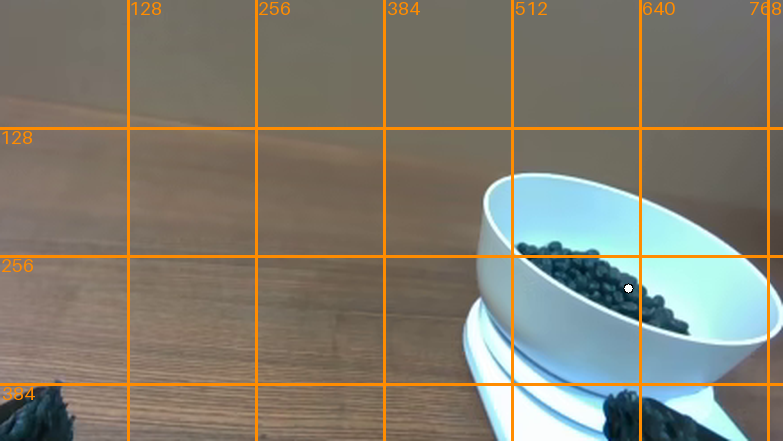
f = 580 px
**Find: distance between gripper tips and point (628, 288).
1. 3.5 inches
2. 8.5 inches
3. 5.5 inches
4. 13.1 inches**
4

